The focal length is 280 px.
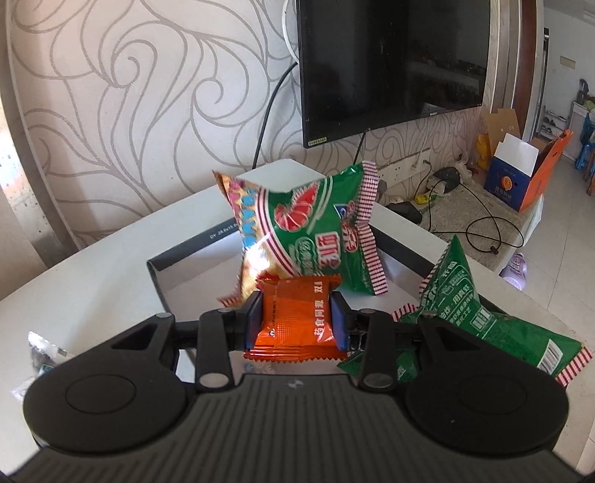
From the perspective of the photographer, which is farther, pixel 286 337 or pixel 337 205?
pixel 337 205

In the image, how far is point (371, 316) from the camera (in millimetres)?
106

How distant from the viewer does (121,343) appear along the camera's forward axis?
2.77 inches

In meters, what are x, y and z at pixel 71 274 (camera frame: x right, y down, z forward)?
(-0.273, 0.050, 0.252)

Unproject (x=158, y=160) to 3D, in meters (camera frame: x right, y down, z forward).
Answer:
(-0.232, -0.123, 0.414)

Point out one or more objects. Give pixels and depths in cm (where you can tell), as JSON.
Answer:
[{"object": "orange snack packet", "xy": [297, 315], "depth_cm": 13.7}, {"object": "dark-rimmed tray", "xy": [158, 275]}, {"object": "white counter", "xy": [93, 282], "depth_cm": 24.3}]

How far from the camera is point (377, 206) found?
0.324 metres

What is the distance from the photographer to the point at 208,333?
8.4 centimetres

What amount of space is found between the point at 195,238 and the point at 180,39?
0.332 m

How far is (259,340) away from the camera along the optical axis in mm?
136

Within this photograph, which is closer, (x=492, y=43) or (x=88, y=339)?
(x=88, y=339)

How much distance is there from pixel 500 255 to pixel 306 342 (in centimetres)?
87.8

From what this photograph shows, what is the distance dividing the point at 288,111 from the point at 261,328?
478mm

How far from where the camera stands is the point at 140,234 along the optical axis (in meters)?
0.306

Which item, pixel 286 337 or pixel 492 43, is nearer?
pixel 286 337

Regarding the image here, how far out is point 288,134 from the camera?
544 mm

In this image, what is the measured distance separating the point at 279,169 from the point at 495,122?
1.107 m

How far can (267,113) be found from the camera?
1.450ft
